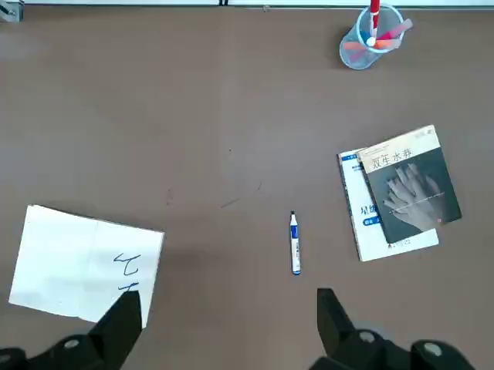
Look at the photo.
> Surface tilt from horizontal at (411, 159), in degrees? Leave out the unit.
3
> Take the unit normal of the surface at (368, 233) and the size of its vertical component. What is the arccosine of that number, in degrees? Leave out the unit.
2
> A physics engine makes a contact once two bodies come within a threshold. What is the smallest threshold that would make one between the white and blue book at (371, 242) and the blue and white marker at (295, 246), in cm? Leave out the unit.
11.3
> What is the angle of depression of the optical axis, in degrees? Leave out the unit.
88
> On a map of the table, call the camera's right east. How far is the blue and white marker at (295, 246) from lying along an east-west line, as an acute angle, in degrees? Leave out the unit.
88
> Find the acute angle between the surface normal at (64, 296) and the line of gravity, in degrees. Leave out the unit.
1
